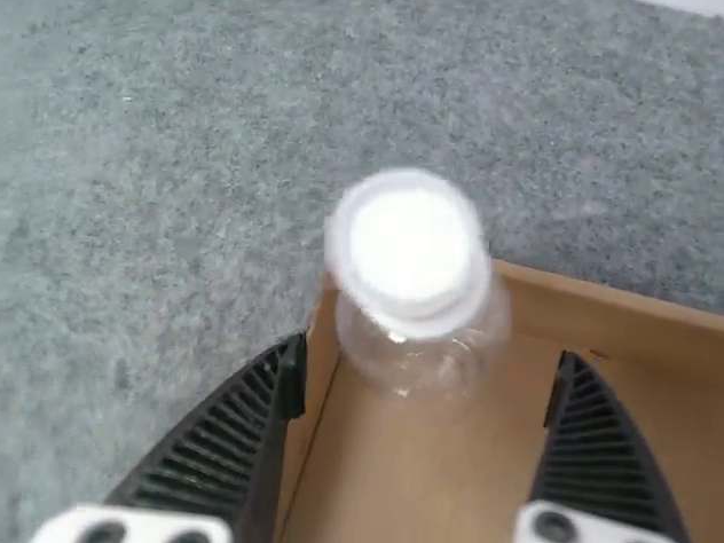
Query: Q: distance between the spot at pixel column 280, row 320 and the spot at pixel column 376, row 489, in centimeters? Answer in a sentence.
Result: The segment joining the spot at pixel column 280, row 320 and the spot at pixel column 376, row 489 has a length of 8.3 centimeters.
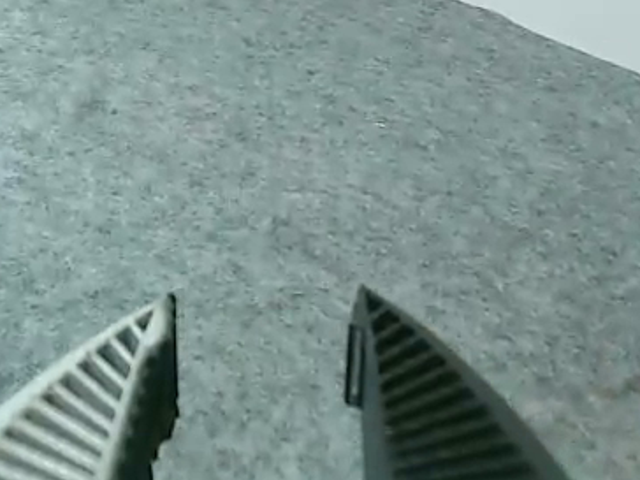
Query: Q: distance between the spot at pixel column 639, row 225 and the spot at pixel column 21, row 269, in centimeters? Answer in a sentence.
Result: The segment joining the spot at pixel column 639, row 225 and the spot at pixel column 21, row 269 has a length of 26.2 centimeters.
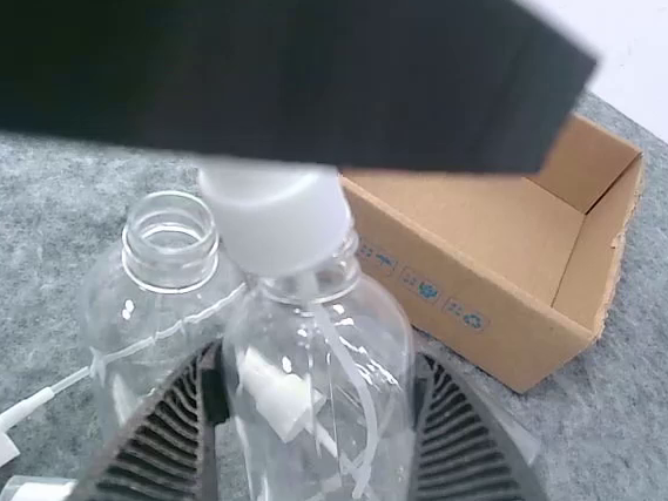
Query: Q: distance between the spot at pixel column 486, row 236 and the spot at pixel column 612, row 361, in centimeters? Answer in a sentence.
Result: The segment joining the spot at pixel column 486, row 236 and the spot at pixel column 612, row 361 has a length of 9.0 centimeters.
